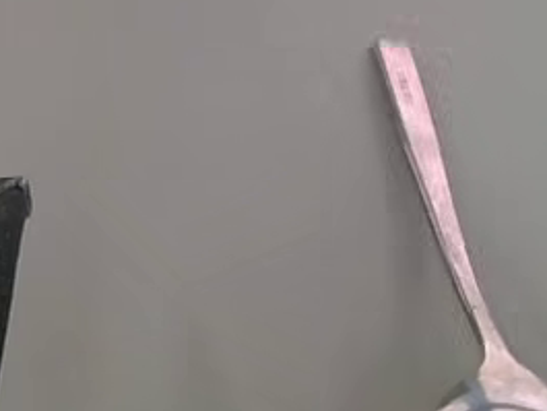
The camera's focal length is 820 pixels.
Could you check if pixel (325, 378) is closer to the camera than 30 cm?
yes
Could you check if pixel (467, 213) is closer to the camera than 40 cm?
yes
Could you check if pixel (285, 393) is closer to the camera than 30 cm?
yes
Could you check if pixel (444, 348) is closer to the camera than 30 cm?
yes
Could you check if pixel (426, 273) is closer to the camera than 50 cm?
yes
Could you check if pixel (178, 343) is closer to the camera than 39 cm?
yes
